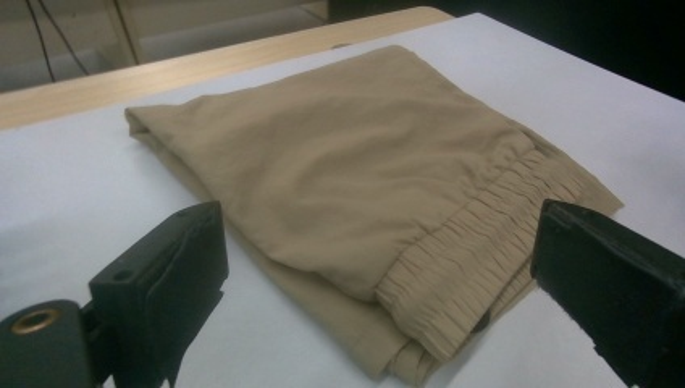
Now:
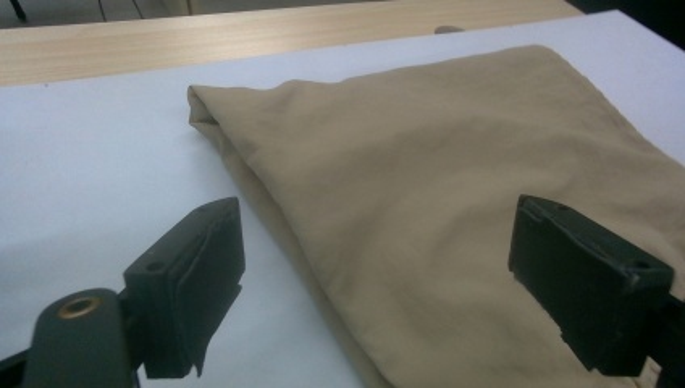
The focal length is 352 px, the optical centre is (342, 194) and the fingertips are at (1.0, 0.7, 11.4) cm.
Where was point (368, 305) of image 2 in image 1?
[257, 218]
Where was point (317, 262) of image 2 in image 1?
[218, 195]
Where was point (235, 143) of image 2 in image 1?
[162, 140]
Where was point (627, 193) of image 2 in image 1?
[454, 132]
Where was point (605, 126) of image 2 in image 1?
[441, 92]
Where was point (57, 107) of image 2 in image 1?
[28, 142]
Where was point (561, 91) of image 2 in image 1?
[409, 73]
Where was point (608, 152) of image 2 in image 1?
[436, 107]
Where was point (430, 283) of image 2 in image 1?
[297, 199]
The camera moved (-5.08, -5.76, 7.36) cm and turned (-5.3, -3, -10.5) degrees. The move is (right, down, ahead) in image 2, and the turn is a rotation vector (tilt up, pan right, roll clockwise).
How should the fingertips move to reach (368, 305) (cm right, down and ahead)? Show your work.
In image 1: (257, 218)
Lens distortion: small
With the camera's turn undone = (257, 218) rotated by (5.3, 3, 10.5) degrees = (276, 171)
Shift in y = 171 − 305 = -134 px
Pixels from centre = 171 − 194 = -23 px
Depth = (focal length × move down − pixels from centre × move ahead) ÷ shift = (352 × (-5.76) − (-23) × 7.36) ÷ (-134) = (-2027.52 − (-169.28)) ÷ (-134) = -1858.24 ÷ (-134) = 13.9 cm
Right of the camera = (x − centre x) × depth ÷ focal length = (368 − 342) × 13.9 ÷ 352 = 1.0 cm
Down from the camera = (y − centre y) × depth ÷ focal length = (305 − 194) × 13.9 ÷ 352 = 4.4 cm
Offset = (right, down, depth) − fingertips = (1.0, 4.4, 13.9) − (1.0, 0.7, 11.4) = (0.0, 3.7, 2.5) cm
Would closing now pinch that exact spot? no
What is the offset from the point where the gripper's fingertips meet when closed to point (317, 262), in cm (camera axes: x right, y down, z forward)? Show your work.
In image 1: (218, 195)
Lens distortion: small
With the camera's turn undone = (218, 195) rotated by (5.3, 3, 10.5) degrees = (242, 142)
Shift in y = 142 − 262 = -120 px
Pixels from centre = 142 − 194 = -52 px
Depth = (focal length × move down − pixels from centre × move ahead) ÷ shift = (352 × (-5.76) − (-52) × 7.36) ÷ (-120) = (-2027.52 − (-382.72)) ÷ (-120) = -1644.8 ÷ (-120) = 13.7 cm
Right of the camera = (x − centre x) × depth ÷ focal length = (317 − 342) × 13.7 ÷ 352 = -1.0 cm
Down from the camera = (y − centre y) × depth ÷ focal length = (262 − 194) × 13.7 ÷ 352 = 2.6 cm
Offset = (right, down, depth) − fingertips = (-1.0, 2.6, 13.7) − (1.0, 0.7, 11.4) = (-2.0, 1.9, 2.3) cm
Would closing now pinch that exact spot? no
